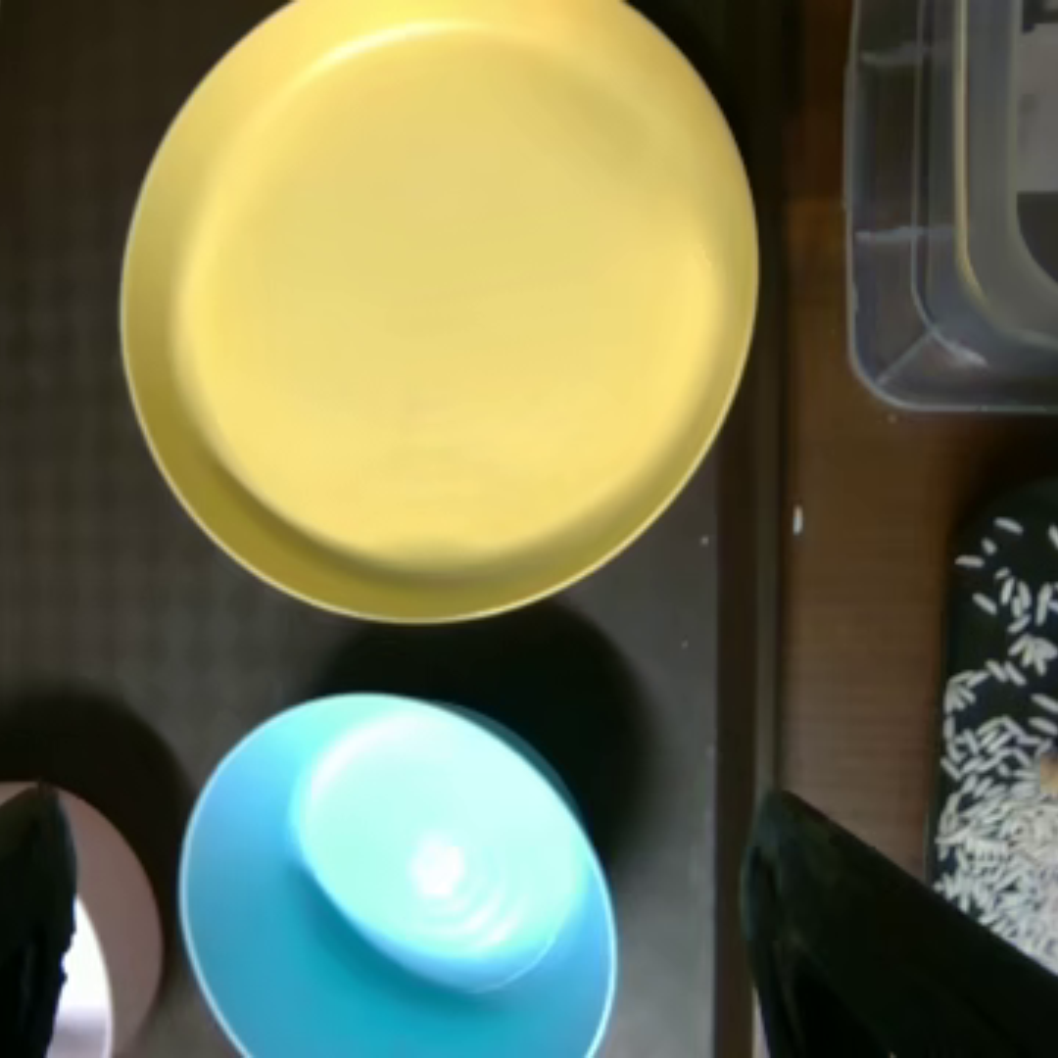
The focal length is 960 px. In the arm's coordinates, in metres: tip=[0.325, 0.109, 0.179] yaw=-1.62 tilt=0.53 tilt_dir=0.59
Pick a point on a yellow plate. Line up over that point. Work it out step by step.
Yellow plate: at (442, 254)
Spot straight below the gripper: (612, 642)
Offset right in the image ~ -0.050 m
Offset up in the image ~ 0.112 m
Image right, in the arm's axes = (cos(yaw), sin(yaw)) = (cos(-1.62), sin(-1.62)) = (-0.049, -0.999)
Image up, in the arm's axes = (-sin(yaw), cos(yaw)) = (0.999, -0.049)
Move = offset right * image right + offset up * image up = -0.050 * (-0.049, -0.999) + 0.112 * (0.999, -0.049) = (0.114, 0.044) m
Target = tip + move = (0.325, 0.109) + (0.114, 0.044) = (0.439, 0.153) m
Length of the move = sqrt(0.114**2 + 0.044**2) = 0.122 m
Already lined up (within 0.02 m)? 0.122 >= 0.02, so no
